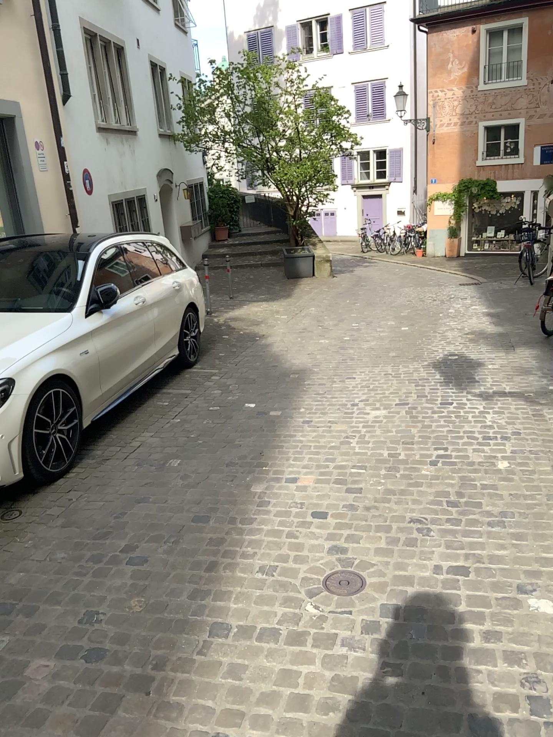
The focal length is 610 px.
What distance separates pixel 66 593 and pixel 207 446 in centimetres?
172

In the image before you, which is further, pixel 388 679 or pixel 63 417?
pixel 63 417

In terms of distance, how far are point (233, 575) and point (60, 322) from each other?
8.41ft

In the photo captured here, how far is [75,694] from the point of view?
210 centimetres

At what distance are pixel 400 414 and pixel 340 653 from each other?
2.54 metres

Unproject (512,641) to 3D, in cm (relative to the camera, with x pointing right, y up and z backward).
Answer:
(85, -101, -219)

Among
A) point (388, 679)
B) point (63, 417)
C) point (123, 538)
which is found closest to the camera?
point (388, 679)

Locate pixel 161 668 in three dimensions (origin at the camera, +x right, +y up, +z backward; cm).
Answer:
(-41, -110, -220)

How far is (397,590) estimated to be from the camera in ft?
8.29

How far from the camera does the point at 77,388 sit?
4207 millimetres

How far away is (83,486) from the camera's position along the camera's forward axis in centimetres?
376

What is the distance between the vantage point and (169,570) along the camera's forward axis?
2.80 metres

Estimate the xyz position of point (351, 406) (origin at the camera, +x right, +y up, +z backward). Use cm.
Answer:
(60, -36, -485)

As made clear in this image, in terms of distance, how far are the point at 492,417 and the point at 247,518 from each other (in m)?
2.05

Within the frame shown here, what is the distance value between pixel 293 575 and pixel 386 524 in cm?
61

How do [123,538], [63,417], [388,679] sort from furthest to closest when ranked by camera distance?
[63,417], [123,538], [388,679]

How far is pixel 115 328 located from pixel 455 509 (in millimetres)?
2884

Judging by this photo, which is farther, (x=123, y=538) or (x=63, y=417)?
(x=63, y=417)

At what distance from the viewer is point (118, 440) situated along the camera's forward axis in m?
4.55

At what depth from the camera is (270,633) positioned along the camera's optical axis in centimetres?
233

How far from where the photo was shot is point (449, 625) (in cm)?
230

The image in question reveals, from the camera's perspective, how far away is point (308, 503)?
3330mm
